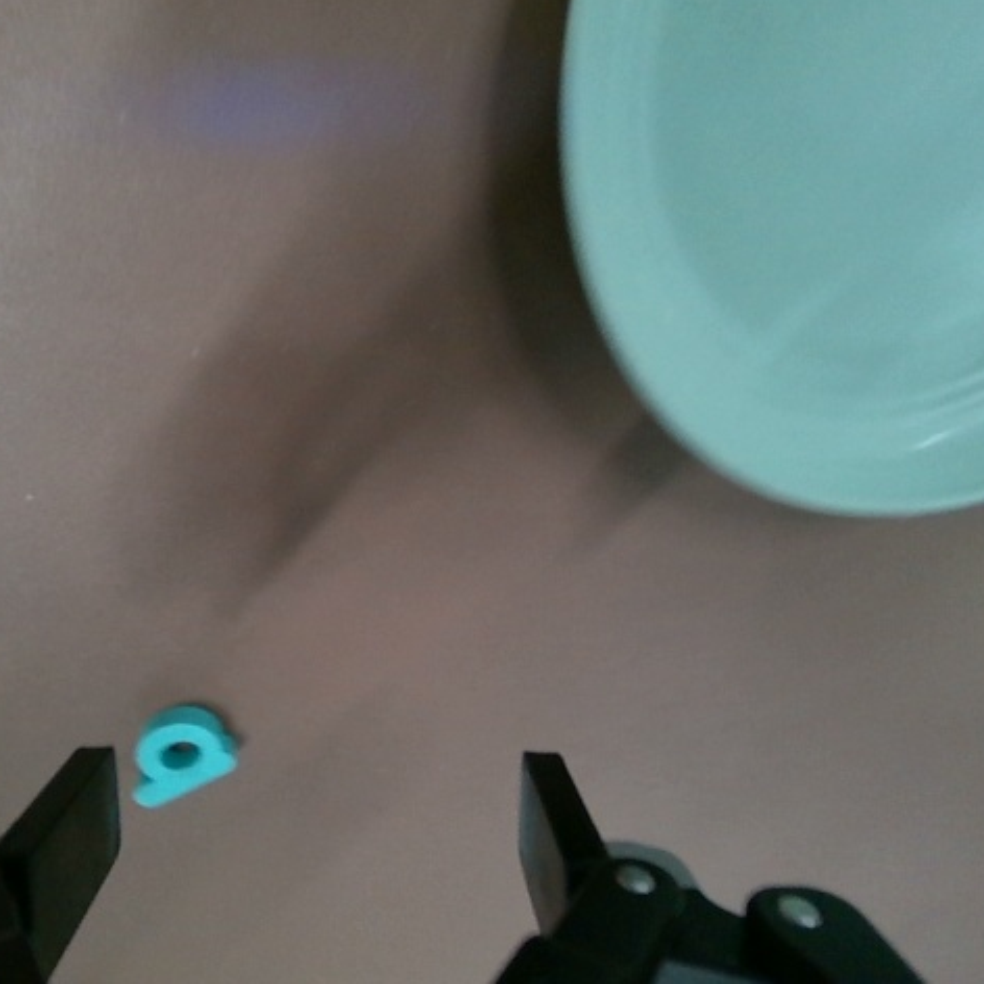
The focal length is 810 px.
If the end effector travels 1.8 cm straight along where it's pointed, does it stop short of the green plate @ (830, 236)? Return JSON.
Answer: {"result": true}
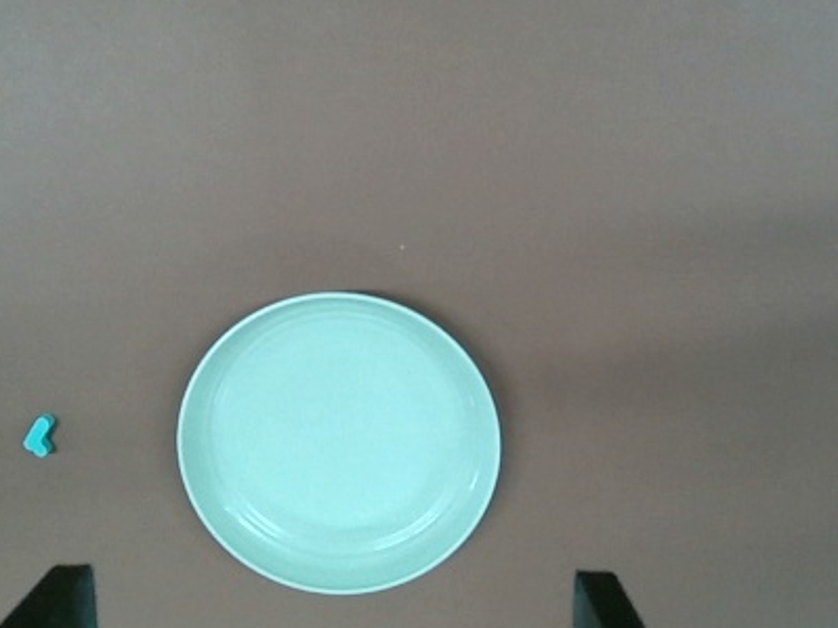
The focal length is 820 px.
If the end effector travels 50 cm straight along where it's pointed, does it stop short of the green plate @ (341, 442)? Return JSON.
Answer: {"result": false}
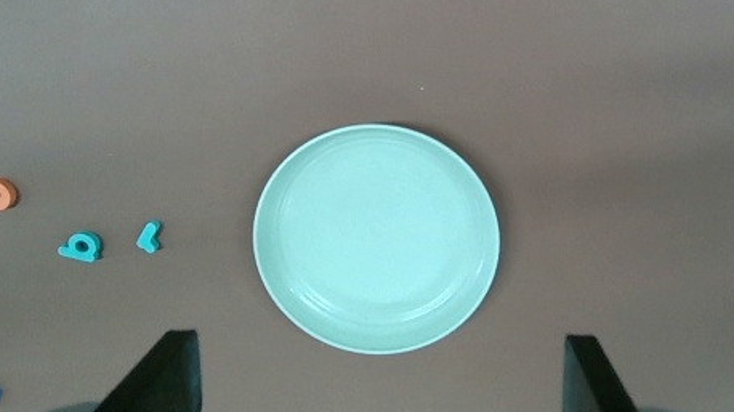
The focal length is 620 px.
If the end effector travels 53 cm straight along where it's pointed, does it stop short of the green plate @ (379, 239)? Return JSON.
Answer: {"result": false}
